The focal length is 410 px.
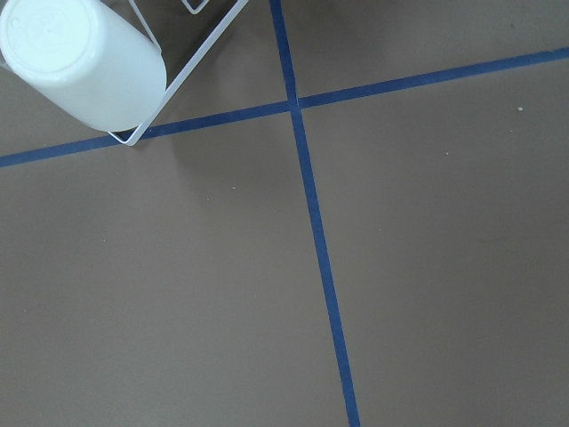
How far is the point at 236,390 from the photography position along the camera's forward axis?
376 mm

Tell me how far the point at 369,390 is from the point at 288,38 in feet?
1.069

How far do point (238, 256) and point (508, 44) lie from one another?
12.17 inches

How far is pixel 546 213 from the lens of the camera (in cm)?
36.9

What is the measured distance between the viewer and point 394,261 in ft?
1.223

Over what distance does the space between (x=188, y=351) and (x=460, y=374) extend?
0.809 feet

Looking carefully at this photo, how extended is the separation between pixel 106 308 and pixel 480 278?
34.0 cm

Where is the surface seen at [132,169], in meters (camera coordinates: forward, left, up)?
(0.377, 0.139, 0.042)

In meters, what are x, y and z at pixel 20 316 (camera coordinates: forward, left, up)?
(0.380, 0.243, -0.092)

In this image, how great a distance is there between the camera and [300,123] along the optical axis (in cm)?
37.4

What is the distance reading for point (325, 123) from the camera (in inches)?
14.71

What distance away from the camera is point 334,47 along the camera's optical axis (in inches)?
14.69

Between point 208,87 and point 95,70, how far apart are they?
159mm

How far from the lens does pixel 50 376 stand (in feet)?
1.244

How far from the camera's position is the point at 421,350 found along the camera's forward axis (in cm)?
37.2

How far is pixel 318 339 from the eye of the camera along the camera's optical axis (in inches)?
14.73

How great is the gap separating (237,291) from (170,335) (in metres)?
0.074

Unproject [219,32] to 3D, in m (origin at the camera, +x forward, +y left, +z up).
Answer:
(0.370, 0.059, 0.164)
